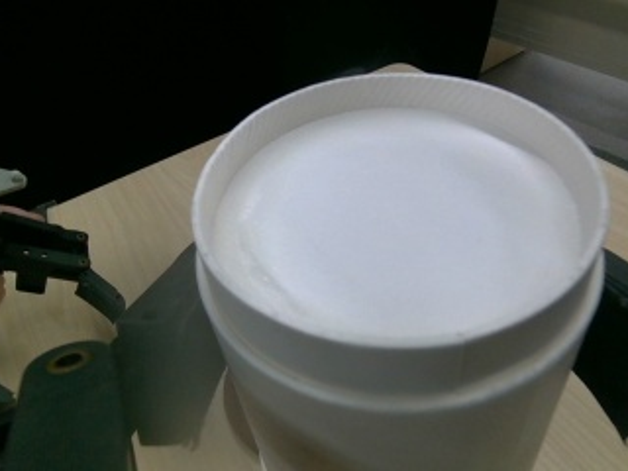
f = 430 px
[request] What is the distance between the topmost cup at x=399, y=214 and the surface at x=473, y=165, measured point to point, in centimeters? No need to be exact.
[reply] 2 cm
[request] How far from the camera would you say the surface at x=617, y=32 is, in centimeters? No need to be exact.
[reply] 133 cm
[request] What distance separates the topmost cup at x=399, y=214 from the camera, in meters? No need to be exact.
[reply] 0.07 m
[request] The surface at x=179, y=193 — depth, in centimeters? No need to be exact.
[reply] 49 cm
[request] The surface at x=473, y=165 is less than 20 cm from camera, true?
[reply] Yes
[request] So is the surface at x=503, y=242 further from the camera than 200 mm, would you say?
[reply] No
